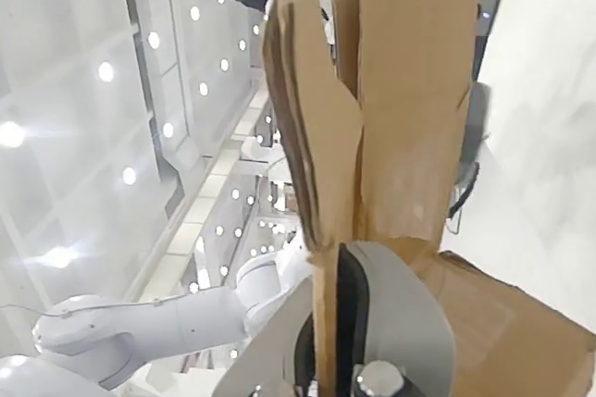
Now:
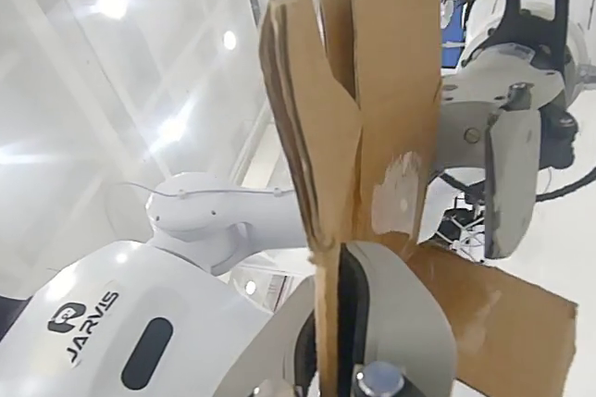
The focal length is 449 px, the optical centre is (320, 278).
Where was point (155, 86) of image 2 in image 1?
[44, 212]
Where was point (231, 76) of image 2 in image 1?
[129, 208]
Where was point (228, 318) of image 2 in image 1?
out of view
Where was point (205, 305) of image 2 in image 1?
out of view
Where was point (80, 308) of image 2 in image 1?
out of view
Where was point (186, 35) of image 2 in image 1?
[82, 168]
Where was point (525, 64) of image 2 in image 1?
hidden
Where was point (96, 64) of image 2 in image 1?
out of view
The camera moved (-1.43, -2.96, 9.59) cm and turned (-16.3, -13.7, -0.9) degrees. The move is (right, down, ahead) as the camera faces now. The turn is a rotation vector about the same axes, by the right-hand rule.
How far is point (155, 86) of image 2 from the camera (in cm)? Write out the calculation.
In image 1: (44, 212)
Lens distortion: too large to triangulate
Depth ≈ 484.5 cm
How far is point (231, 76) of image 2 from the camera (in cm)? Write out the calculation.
In image 1: (129, 208)
Lens distortion: small
With the camera's turn undone = (129, 208) rotated by (16.3, 13.7, 0.9) degrees = (238, 75)
Parallax in x = 238 - 231 = 7 px, too small to triangulate
Depth ≈ 577.4 cm
